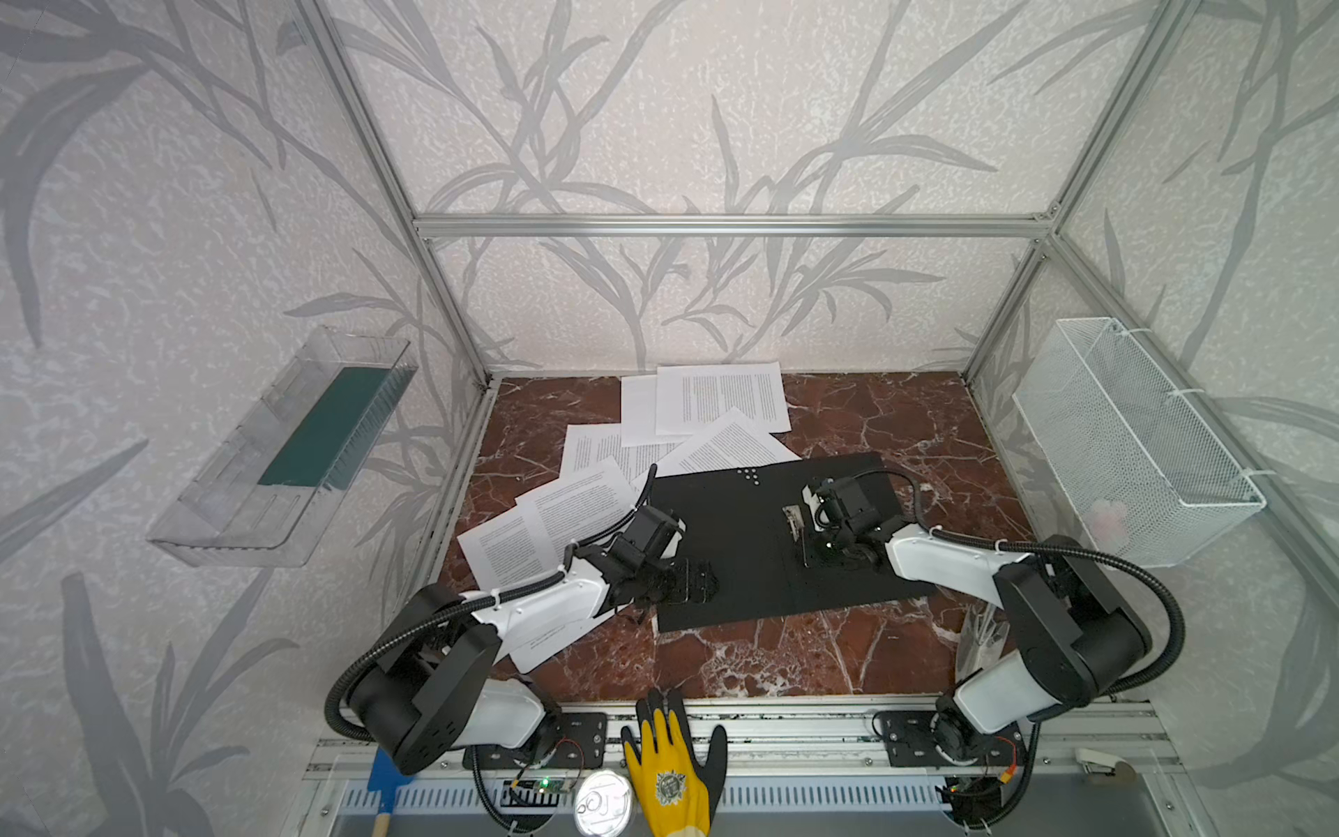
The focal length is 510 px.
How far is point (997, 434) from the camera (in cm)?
118.8
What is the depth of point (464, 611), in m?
0.470
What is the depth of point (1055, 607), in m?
0.466
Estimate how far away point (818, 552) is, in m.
0.837
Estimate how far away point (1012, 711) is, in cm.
57.7
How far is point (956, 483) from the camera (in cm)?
105.2
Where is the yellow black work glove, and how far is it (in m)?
(661, 734), 0.739 m
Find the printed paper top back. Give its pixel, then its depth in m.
(690, 398), 1.191 m
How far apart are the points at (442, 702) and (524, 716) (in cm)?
23.2
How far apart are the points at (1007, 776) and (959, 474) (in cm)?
52.9
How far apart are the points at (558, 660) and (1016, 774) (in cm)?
69.2
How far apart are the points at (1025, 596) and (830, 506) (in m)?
0.323
